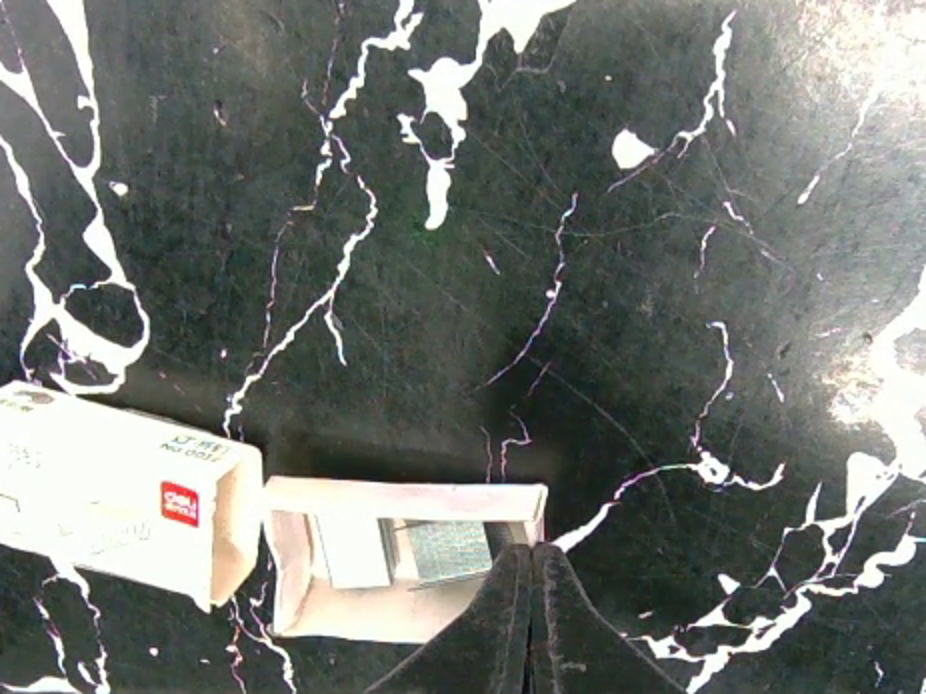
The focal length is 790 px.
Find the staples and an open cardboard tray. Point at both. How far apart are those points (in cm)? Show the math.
Staples: pixel (437, 555), depth ≈ 16.0 cm
Open cardboard tray: pixel (381, 613), depth ≈ 16.1 cm
Difference in the image plane ≈ 1.7 cm
Depth difference = 16.1 - 16.0 = 0.1 cm
Straight-line distance = sqrt(difference in the image plane^2 + depth difference^2) = sqrt(1.7^2 + 0.1^2) = 1.7 cm
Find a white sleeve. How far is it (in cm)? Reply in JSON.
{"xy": [101, 493], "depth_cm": 15.0}
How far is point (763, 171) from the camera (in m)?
0.121
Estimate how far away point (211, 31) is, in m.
0.126
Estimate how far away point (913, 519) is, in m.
0.143
